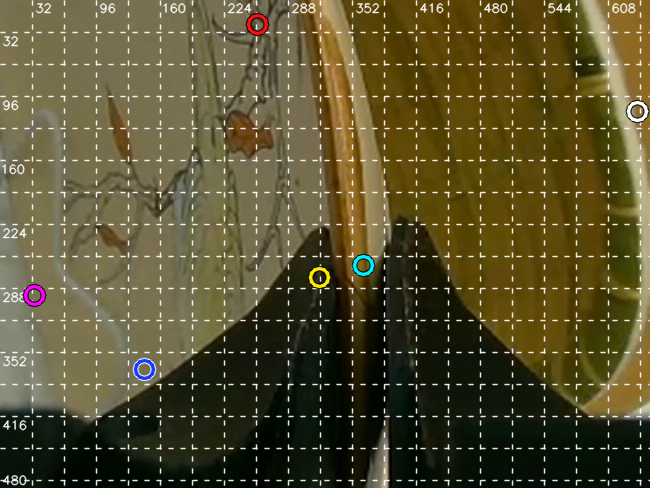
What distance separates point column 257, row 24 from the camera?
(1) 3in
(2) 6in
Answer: 2
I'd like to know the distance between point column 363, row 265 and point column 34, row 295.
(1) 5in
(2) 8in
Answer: 2
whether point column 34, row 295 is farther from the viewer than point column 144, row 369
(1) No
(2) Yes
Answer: 2
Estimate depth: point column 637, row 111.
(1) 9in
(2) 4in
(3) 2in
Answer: 1
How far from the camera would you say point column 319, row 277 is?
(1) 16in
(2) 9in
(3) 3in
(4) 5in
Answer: 4
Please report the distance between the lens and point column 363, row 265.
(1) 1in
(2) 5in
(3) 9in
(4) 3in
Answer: 2
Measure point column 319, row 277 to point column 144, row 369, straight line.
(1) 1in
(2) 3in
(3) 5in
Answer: 3
